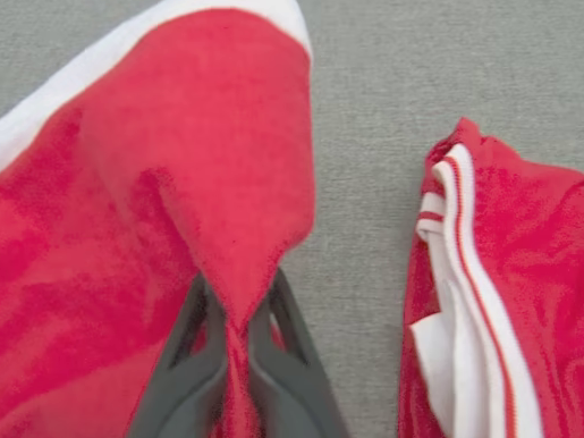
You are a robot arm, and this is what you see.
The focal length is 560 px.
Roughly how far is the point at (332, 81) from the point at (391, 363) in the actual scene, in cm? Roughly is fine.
around 13 centimeters

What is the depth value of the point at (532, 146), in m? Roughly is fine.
around 0.25 meters

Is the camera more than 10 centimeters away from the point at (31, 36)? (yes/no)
yes

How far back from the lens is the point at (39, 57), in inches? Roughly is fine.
around 11 inches

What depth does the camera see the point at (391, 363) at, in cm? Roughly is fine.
around 20 centimeters

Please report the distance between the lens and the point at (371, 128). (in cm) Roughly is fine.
around 25 centimeters

